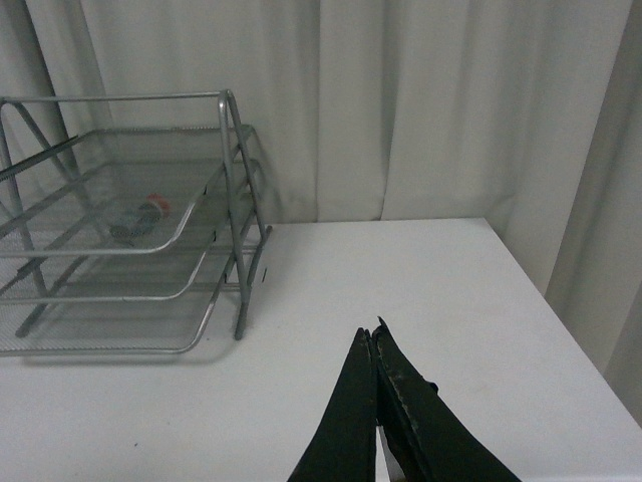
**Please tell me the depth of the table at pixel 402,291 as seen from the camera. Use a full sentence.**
The range from the camera to the table at pixel 402,291 is 548 mm.

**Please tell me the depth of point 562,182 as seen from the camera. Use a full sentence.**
The range from the camera to point 562,182 is 601 mm.

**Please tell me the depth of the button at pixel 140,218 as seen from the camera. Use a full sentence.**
The range from the camera to the button at pixel 140,218 is 447 mm.

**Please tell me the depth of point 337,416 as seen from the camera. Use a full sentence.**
The range from the camera to point 337,416 is 69 mm.

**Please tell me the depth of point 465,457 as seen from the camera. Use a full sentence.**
The range from the camera to point 465,457 is 60 mm.

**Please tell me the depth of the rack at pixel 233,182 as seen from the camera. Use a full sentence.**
The range from the camera to the rack at pixel 233,182 is 460 mm.

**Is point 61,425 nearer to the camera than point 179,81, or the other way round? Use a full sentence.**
In this photo, of point 179,81 and point 61,425, the one closer to the camera is point 61,425.

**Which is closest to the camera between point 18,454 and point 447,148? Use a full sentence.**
Out of point 18,454 and point 447,148, closest to the camera is point 18,454.

